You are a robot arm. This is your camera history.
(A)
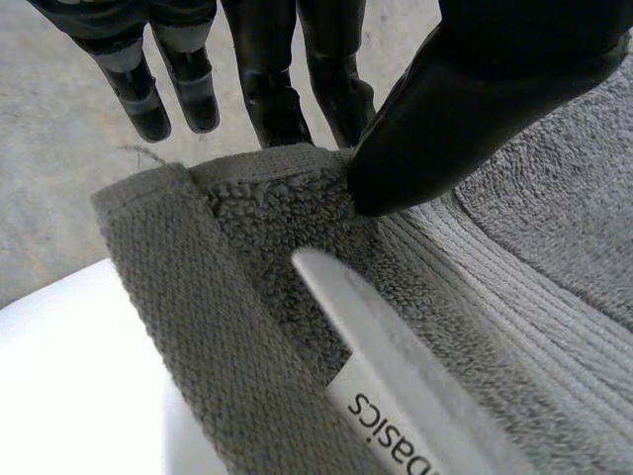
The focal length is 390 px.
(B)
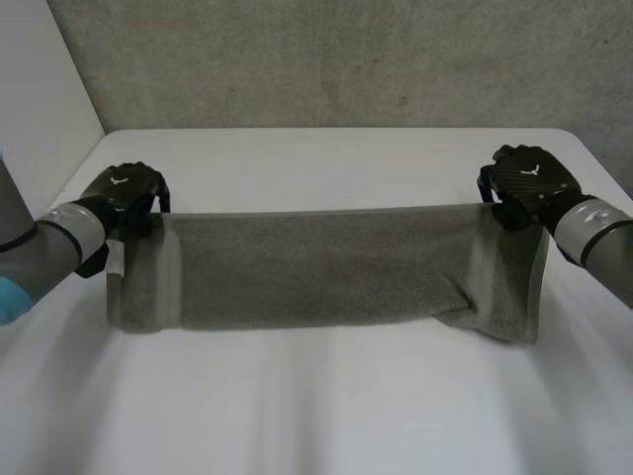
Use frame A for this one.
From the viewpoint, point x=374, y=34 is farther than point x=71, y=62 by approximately 6.1 inches.
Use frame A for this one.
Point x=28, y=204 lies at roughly 19.2 inches from the camera.
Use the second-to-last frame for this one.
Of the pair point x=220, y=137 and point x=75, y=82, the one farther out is point x=220, y=137.
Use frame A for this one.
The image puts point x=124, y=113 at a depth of 19.9 inches.
